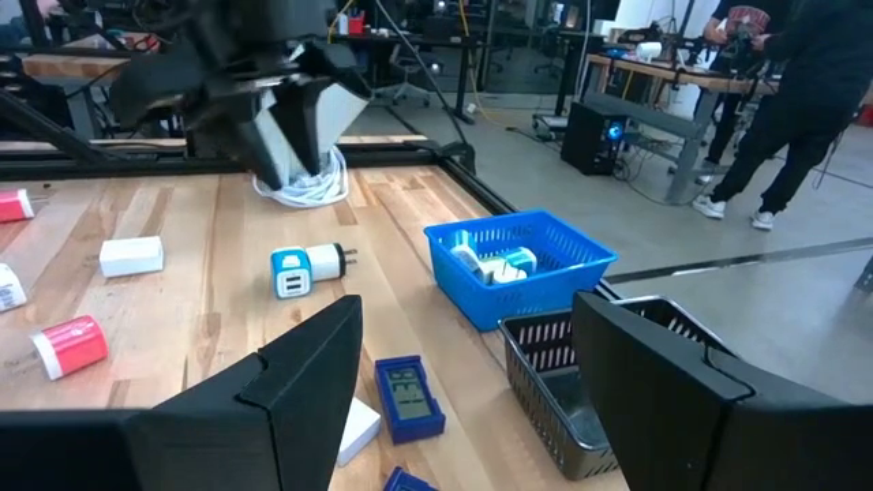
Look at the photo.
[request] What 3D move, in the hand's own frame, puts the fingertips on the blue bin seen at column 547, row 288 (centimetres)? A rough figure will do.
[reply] 9 centimetres right, 11 centimetres down, 25 centimetres forward
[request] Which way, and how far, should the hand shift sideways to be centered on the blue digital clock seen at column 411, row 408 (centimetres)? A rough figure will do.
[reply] 3 centimetres left
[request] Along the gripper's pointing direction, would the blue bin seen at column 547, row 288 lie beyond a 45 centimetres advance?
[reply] no
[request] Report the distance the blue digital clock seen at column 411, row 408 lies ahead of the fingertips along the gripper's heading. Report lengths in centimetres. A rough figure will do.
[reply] 15 centimetres
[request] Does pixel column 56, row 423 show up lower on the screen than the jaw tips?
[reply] yes
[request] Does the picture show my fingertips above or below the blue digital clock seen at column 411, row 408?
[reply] above
